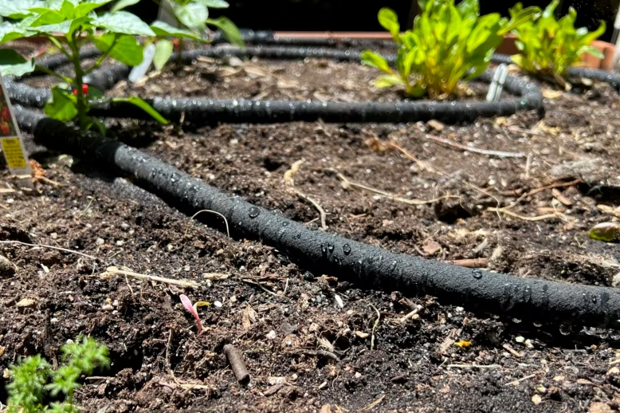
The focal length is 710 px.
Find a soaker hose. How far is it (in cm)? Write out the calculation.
Location: (288, 108)
Edge pixels: (7, 87), (540, 103)
Apparent size = sqrt((540 - 7)^2 + (103 - 87)^2) = 533 px
Physical size: about 54.2 cm
Distance = focal length * physical size / apparent size = 710 * 54.2 / 533 = 72.2 cm
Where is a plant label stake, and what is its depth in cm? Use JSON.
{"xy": [5, 121], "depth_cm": 53.0}
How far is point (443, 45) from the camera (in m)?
0.76
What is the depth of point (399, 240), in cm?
51.7
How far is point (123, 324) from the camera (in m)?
0.42
